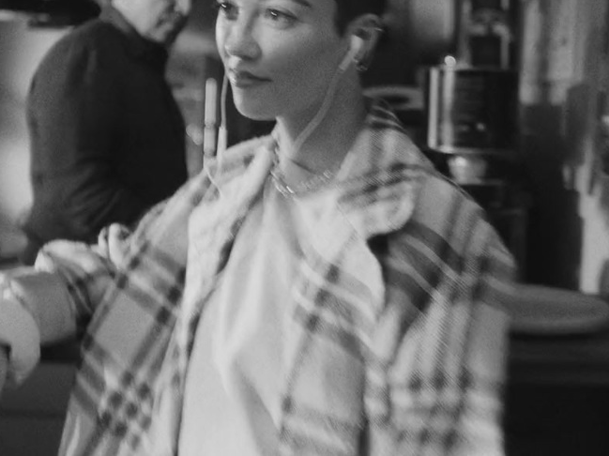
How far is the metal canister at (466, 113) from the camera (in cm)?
302.1
